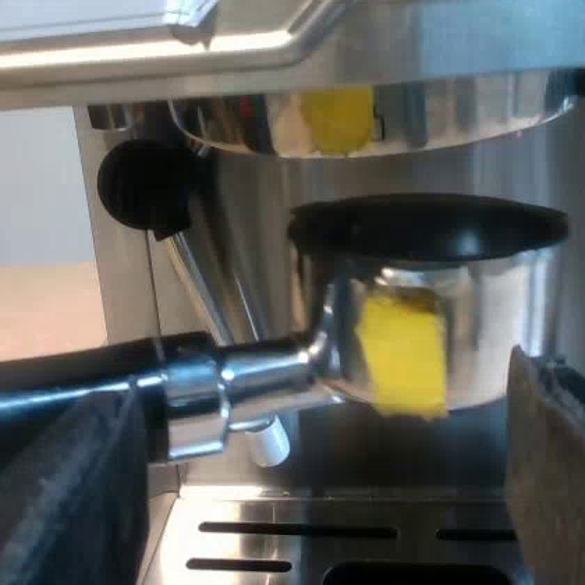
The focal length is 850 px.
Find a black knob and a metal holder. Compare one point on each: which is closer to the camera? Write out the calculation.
Black knob: pixel (142, 190), depth ~ 24.8 cm
Metal holder: pixel (439, 319), depth ~ 18.1 cm
Depths: 18.1 < 24.8
Closer to the camera: metal holder
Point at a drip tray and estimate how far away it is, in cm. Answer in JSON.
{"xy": [273, 531], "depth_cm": 28.9}
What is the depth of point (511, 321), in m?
0.185
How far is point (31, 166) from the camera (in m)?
0.848
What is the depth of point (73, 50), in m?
0.134
